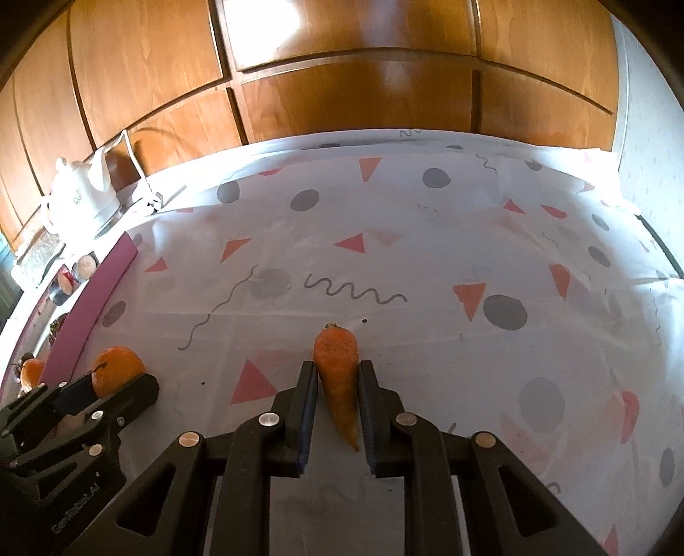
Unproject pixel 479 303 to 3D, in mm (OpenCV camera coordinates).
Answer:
(87, 3, 143)

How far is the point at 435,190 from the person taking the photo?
23.0 cm

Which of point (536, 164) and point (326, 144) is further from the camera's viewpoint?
point (326, 144)

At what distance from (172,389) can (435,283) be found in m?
0.172

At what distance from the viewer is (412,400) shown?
0.365 ft

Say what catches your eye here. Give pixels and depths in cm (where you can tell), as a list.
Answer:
- carrot [338, 377]: 11.0 cm
- white wall [650, 128]
- mandarin [116, 370]: 10.2 cm

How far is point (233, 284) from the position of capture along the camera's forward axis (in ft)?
0.589

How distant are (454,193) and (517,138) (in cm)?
27.6

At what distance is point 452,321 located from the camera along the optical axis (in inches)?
5.42

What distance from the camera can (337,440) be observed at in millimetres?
103

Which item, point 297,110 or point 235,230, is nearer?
point 235,230

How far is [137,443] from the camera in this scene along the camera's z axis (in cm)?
9.9

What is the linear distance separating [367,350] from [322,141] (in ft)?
1.125

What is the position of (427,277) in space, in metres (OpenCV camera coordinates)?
(0.059, -0.013, 0.163)

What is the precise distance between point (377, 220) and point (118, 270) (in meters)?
0.260

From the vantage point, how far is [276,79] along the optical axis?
11.31 inches

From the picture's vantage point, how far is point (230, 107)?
12.53 inches

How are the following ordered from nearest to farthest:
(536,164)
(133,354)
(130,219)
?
(133,354) < (536,164) < (130,219)
